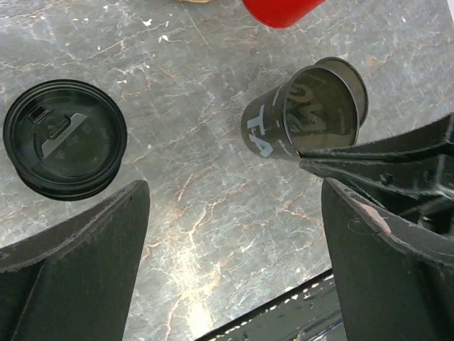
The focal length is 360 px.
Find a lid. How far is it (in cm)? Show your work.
Location: (66, 132)
Edge pixels: (65, 80), (65, 200)
Size in pixels = 200 - 80 = 120 px
Physical size ≈ 10.1 cm
Depth = focal length * physical size / size in pixels = 360 * 10.1 / 120 = 30.3 cm
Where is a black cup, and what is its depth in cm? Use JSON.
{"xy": [306, 117], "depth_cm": 35.5}
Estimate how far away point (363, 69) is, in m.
0.55
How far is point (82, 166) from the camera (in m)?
0.30
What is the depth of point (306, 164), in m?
0.28
